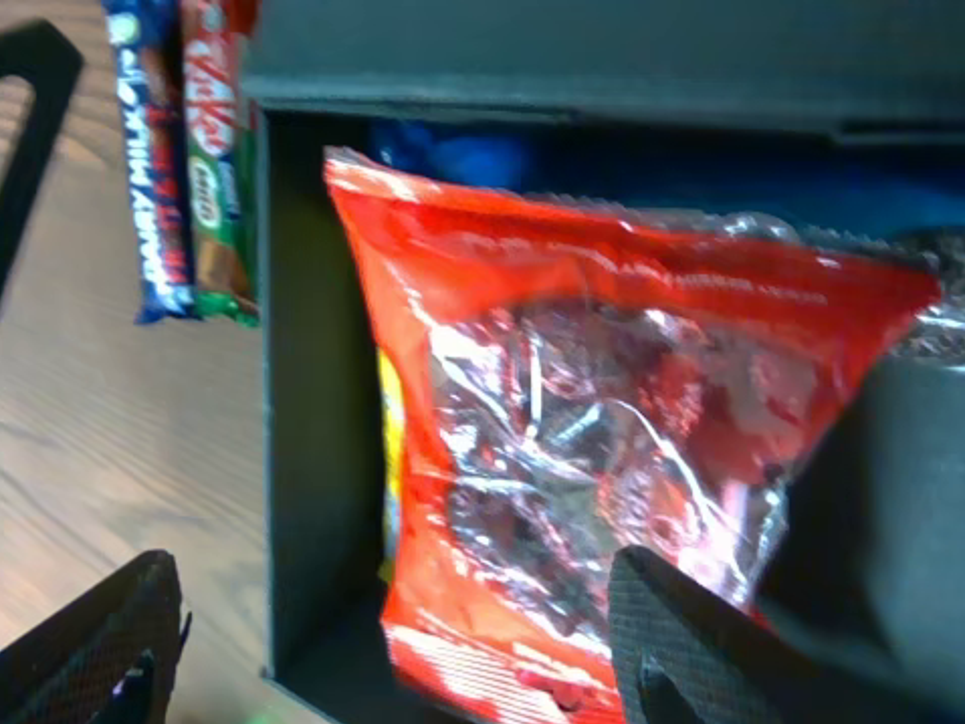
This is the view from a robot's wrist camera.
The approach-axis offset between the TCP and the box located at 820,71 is 0.03 m.
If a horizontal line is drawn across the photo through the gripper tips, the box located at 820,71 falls above it.
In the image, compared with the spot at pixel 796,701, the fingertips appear higher.
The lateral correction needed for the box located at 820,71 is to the right.
